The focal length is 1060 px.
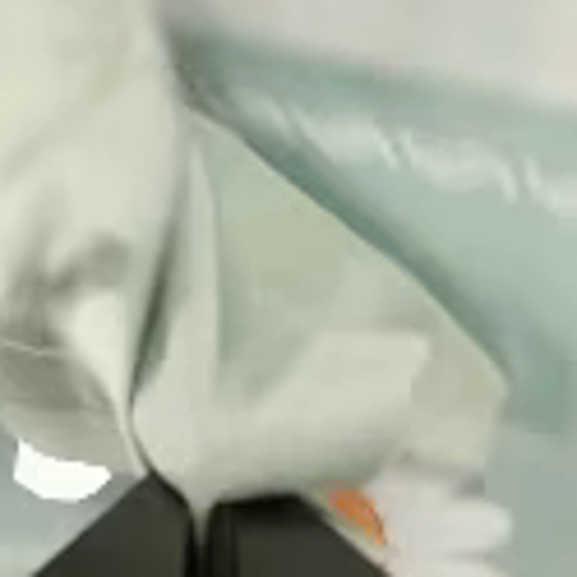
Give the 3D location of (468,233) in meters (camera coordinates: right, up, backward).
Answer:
(0.046, 0.014, -0.277)

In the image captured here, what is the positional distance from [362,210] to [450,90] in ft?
0.14

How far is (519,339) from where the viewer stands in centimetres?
27.6

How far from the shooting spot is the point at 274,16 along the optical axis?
294 millimetres

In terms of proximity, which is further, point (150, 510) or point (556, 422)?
point (556, 422)

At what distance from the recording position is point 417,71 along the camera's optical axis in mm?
273

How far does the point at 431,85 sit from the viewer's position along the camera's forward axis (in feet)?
0.89

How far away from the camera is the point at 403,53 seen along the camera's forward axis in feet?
0.90

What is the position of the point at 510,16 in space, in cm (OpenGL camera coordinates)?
(5.2, 6.4, -25.3)

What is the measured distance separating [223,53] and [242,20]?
12 mm

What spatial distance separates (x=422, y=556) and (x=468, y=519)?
0.80 inches

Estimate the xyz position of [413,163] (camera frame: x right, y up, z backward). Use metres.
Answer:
(0.033, 0.033, -0.281)

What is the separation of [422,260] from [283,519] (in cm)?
14.1

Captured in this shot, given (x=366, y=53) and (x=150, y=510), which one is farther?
(x=366, y=53)

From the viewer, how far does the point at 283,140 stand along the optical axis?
0.30 m

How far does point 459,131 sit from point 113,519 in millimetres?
154

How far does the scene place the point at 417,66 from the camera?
272 mm

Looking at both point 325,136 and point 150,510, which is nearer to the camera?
point 150,510

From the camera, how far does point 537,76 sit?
25.4 centimetres

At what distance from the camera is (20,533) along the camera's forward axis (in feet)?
1.39

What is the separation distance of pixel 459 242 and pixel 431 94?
0.127ft
